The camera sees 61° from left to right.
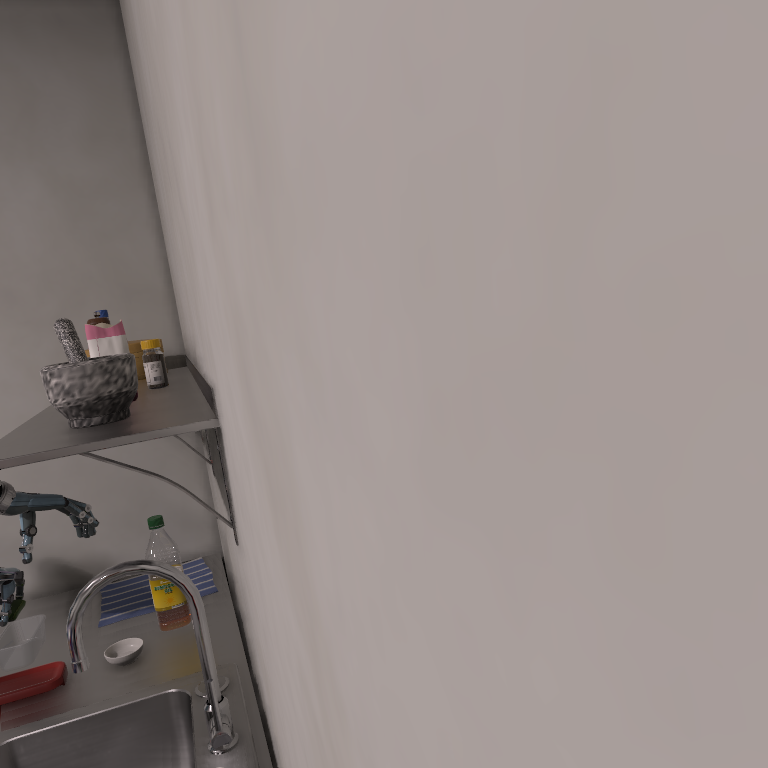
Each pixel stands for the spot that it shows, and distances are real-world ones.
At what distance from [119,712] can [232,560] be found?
357mm

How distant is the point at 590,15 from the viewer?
64 mm

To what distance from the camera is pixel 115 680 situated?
1.397m

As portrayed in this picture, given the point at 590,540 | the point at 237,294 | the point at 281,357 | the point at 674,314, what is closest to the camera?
the point at 674,314

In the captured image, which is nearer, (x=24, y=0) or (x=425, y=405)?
(x=425, y=405)

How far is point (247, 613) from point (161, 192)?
89.7cm

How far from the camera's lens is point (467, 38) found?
8.7 cm

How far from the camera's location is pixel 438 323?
0.374ft

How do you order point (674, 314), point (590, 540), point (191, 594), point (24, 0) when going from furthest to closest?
1. point (24, 0)
2. point (191, 594)
3. point (590, 540)
4. point (674, 314)

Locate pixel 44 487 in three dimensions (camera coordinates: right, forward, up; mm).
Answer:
(-999, 1924, -305)

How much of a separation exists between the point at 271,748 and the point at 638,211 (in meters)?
1.350

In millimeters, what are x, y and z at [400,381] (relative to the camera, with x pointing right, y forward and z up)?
(4, 139, 1)

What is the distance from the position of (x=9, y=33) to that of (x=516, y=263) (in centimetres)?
222.7

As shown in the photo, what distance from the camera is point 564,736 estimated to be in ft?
0.319

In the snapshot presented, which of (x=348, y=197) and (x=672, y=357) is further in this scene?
(x=348, y=197)

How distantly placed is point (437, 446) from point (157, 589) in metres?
1.616

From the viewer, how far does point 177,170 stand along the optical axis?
0.739m

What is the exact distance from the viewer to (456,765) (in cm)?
15.0

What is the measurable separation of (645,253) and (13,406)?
6.960 ft

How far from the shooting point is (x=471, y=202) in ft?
0.310

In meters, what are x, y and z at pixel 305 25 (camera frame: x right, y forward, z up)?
(-0.019, 0.158, 0.087)

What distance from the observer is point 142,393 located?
4.340 ft

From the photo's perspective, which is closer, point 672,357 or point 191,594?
point 672,357
